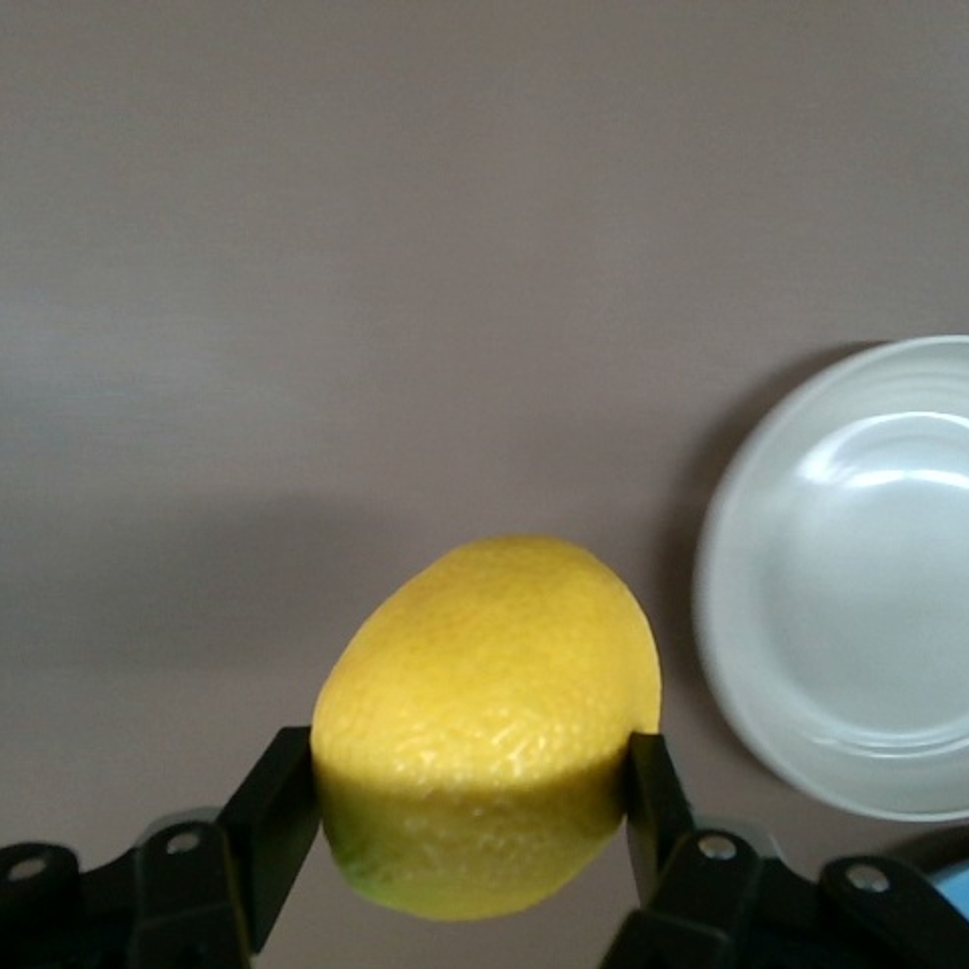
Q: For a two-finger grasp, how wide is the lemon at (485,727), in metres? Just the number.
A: 0.073
